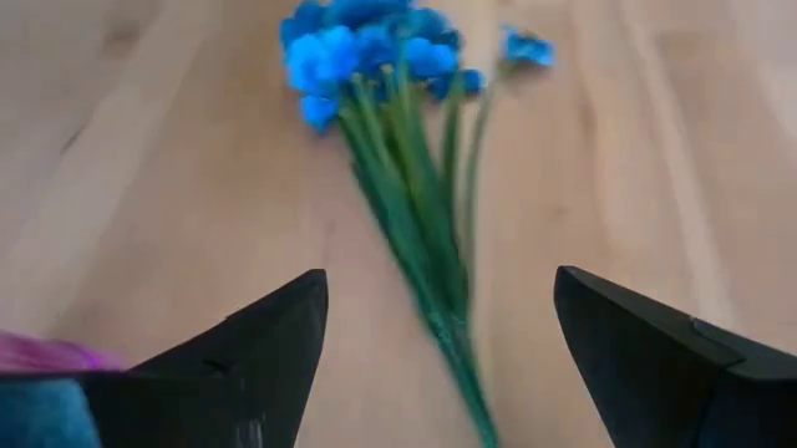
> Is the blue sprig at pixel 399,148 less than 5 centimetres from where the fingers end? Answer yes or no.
no
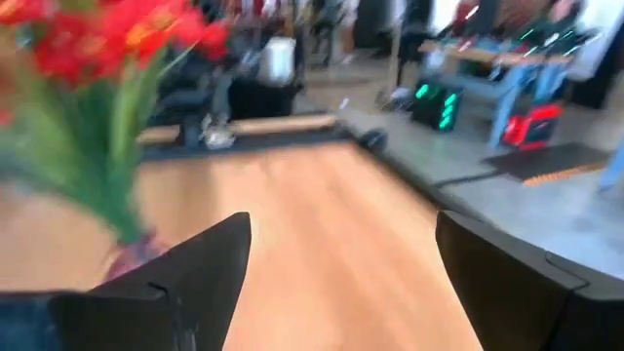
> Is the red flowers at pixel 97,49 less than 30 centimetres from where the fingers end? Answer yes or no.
yes
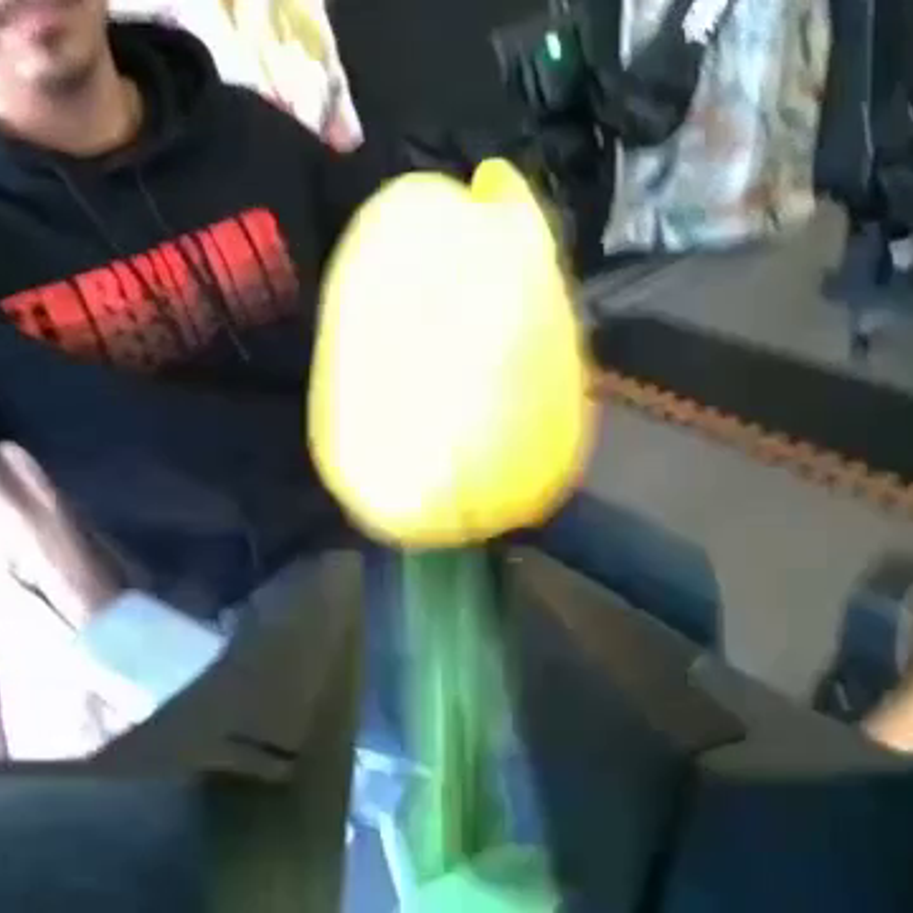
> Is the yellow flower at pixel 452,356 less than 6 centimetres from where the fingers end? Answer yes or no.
yes
